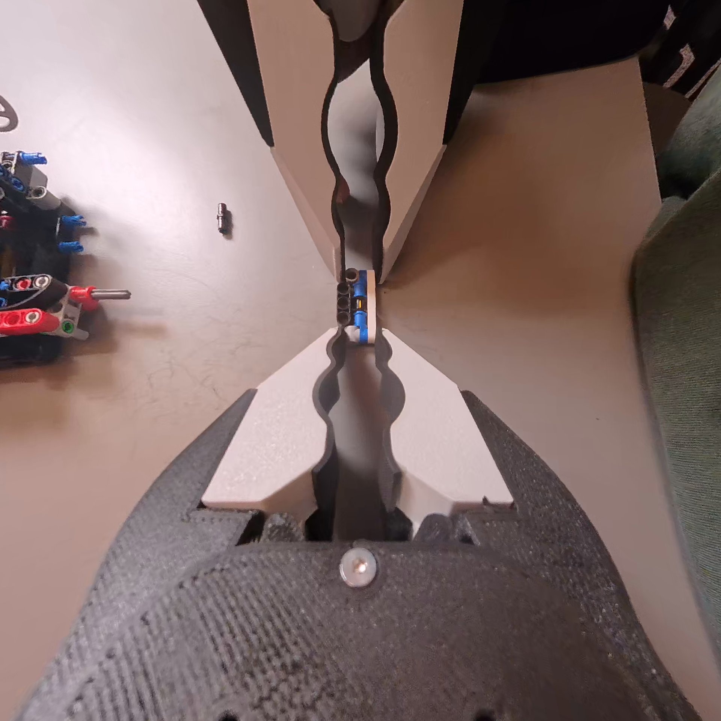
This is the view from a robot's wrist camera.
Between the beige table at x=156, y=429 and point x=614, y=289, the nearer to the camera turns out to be the beige table at x=156, y=429.
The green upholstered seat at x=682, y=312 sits 0.139 meters from the camera.
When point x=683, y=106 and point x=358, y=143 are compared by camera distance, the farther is point x=683, y=106.
